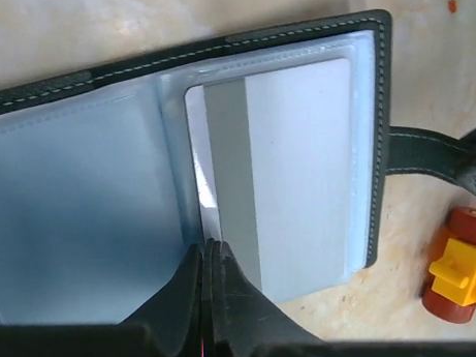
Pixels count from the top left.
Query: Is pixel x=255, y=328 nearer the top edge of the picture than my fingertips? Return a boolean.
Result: false
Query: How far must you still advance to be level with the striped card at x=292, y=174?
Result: ~0.021 m
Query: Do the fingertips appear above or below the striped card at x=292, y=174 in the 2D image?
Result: below
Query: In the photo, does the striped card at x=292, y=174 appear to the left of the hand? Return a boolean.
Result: false
